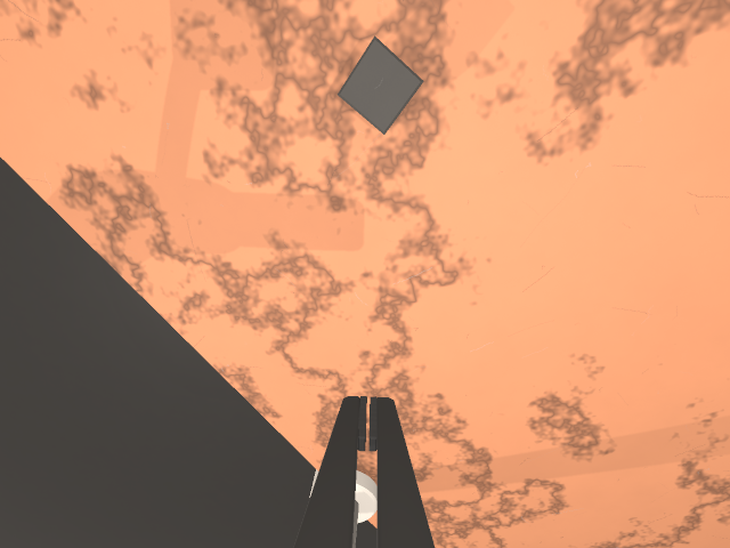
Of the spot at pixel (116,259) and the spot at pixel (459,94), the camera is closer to the spot at pixel (459,94).
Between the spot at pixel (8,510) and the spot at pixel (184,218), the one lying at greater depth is the spot at pixel (8,510).
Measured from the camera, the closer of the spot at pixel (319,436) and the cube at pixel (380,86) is the cube at pixel (380,86).
